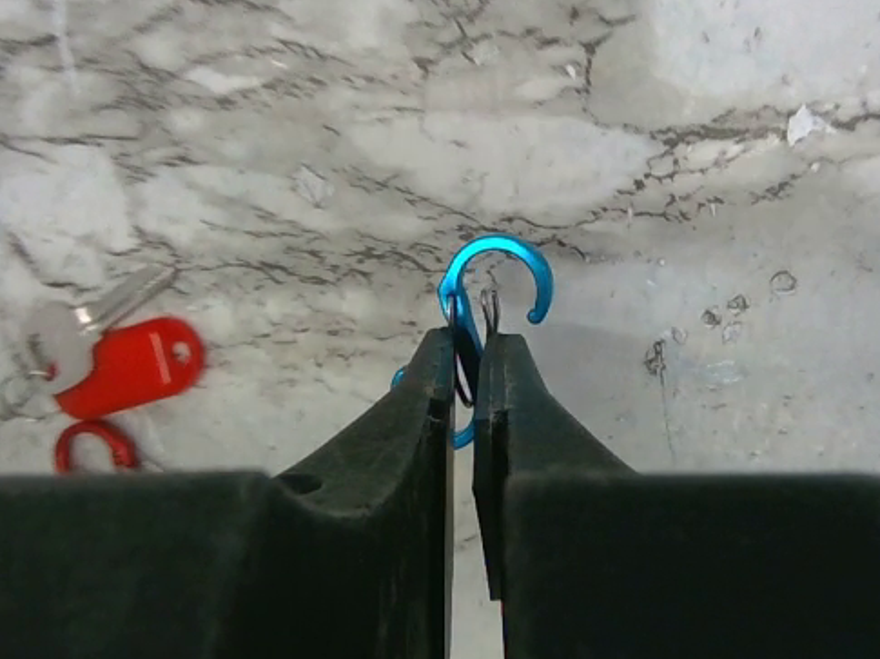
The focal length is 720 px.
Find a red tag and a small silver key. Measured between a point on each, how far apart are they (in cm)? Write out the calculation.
Red tag: pixel (147, 362), depth ~ 19.6 cm
Small silver key: pixel (62, 334), depth ~ 19.9 cm
Offset across the image ~ 2.7 cm
Depth offset = 19.9 - 19.6 = 0.3 cm
Total distance = sqrt(offset across the image**2 + depth offset**2) = sqrt(2.7**2 + 0.3**2) = 2.7 cm
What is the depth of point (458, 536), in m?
0.085
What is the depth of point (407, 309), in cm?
18.7
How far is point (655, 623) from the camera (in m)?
0.030
